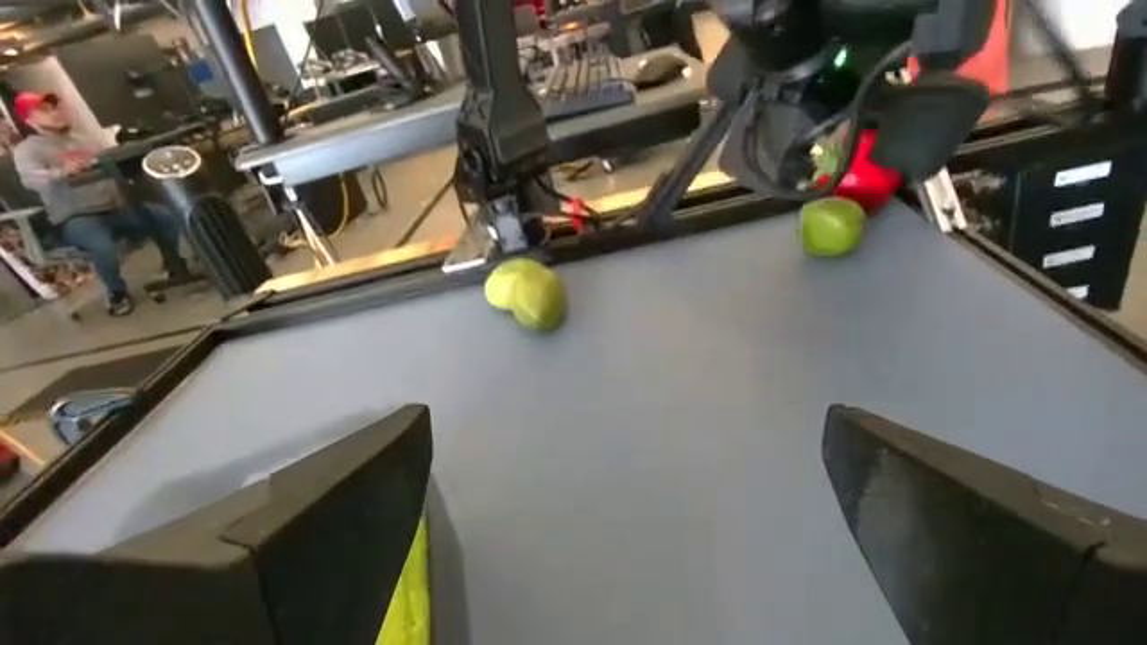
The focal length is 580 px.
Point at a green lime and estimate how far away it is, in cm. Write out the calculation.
Pixel: (834, 217)
Edge pixels: (800, 227), (864, 227)
Size in pixels = 864 − 800 = 64 px
Real size ≈ 4.8 cm
Depth = focal length × real size / size in pixels = 580 × 4.8 / 64 = 43.5 cm
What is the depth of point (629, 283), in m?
0.52
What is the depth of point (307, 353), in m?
0.57
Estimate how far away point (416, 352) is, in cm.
51.4
